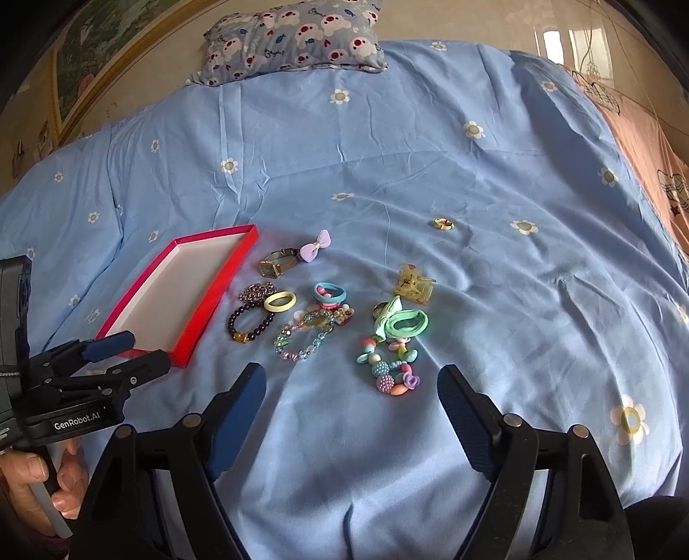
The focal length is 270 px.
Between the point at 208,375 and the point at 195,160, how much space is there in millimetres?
625

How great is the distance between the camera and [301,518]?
11.8 centimetres

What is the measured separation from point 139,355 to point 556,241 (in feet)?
1.872

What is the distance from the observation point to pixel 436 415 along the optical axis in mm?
155

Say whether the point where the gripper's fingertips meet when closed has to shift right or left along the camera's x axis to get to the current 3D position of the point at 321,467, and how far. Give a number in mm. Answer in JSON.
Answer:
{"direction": "left", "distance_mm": 19}

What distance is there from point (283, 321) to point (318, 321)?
4.1 centimetres

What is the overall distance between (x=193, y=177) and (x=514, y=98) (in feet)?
2.820

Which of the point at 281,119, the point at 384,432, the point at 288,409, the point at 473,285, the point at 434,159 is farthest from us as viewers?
the point at 281,119

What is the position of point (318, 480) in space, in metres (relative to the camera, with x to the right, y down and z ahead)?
(-0.020, 0.117, 0.137)

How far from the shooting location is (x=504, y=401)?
156 mm

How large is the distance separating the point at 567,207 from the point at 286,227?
53.7cm

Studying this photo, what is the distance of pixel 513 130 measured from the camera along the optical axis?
431 mm

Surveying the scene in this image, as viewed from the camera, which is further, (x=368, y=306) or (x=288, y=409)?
(x=368, y=306)

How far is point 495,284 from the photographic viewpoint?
0.828 feet

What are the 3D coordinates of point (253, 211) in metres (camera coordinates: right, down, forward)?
(-0.218, -0.189, 0.550)

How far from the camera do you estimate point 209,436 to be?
0.061 metres

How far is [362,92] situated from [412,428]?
668 mm

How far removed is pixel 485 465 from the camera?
0.061m

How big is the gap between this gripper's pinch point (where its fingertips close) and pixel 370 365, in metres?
0.082

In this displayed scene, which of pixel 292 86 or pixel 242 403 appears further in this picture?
pixel 292 86

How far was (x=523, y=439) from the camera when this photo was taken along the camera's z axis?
57 millimetres

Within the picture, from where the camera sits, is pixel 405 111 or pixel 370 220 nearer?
pixel 370 220

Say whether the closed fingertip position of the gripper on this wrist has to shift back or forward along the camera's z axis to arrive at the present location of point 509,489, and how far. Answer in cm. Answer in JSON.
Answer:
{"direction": "back", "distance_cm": 8.8}

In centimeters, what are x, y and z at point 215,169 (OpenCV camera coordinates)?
(-34.6, -32.2, 56.2)

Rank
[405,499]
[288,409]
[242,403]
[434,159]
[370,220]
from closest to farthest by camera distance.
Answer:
1. [242,403]
2. [405,499]
3. [288,409]
4. [370,220]
5. [434,159]

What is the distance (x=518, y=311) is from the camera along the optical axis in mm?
212

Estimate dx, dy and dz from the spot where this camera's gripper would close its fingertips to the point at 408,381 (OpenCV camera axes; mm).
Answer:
(41, 26, 51)
